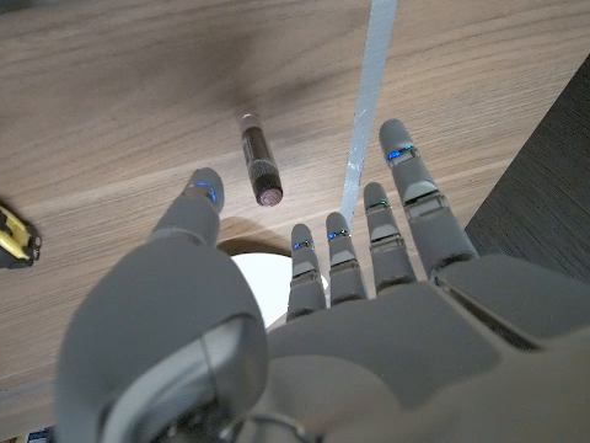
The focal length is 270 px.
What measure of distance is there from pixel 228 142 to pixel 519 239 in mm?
1288

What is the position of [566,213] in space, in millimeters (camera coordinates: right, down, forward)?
(954, -22, 1036)

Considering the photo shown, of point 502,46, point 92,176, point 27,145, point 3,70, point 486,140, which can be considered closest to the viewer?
point 3,70

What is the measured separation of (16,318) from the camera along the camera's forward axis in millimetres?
303

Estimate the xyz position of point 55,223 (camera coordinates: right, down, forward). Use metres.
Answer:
(-0.213, 0.002, 0.228)

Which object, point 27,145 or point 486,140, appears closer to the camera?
point 27,145

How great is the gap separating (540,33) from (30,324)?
0.600 meters

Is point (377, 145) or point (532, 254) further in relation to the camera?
point (532, 254)

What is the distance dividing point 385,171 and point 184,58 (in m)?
0.220

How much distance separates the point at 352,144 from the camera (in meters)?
0.267

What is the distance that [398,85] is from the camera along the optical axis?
237 millimetres

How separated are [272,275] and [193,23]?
10.39 inches

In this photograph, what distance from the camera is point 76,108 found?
174 mm

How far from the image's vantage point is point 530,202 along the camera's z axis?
3.671ft

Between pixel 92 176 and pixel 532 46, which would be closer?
pixel 92 176

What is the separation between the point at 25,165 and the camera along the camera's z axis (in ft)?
0.614

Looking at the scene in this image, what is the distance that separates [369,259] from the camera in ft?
1.482

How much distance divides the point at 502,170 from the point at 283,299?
0.337m

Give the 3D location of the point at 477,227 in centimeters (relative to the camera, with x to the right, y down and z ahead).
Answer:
(78.4, 2.6, 123.6)

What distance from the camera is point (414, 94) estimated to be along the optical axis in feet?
0.814

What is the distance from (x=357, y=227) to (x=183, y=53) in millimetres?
274

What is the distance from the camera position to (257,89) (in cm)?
20.2

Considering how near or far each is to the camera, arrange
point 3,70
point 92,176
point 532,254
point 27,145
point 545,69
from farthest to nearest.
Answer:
point 532,254
point 545,69
point 92,176
point 27,145
point 3,70
